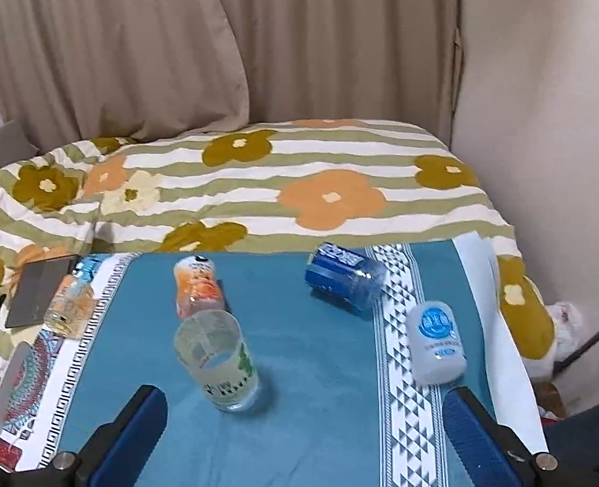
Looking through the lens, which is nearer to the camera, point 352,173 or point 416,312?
point 416,312

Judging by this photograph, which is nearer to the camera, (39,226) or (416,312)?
(416,312)

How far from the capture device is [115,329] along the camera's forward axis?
16.23 inches

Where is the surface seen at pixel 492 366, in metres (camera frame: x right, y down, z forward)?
(0.208, 0.123, 0.292)

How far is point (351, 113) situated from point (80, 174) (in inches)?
48.74

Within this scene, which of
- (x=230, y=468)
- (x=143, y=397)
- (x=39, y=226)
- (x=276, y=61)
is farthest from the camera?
(x=276, y=61)

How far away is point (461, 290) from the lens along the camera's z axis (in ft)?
1.380

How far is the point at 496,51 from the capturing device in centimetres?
87.1

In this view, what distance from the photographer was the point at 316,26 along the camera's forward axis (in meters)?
1.175

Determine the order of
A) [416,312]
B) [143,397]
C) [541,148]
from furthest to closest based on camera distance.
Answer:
[541,148]
[416,312]
[143,397]

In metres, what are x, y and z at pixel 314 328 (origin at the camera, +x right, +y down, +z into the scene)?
(0.018, 0.103, 0.395)

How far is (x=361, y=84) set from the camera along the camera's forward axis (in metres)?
1.354

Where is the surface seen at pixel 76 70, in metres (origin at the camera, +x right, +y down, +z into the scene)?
(-1.017, -0.860, 1.126)

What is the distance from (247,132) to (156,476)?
1.207m

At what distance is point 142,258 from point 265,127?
920 millimetres

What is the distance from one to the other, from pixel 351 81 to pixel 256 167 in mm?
673

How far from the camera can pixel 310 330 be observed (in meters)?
0.393

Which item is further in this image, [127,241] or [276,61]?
[276,61]

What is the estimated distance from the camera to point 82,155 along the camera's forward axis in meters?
1.288

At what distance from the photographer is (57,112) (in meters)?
1.217

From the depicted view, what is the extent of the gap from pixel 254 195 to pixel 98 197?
0.637 m

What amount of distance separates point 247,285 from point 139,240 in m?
0.566

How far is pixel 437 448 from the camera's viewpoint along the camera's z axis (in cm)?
26.8
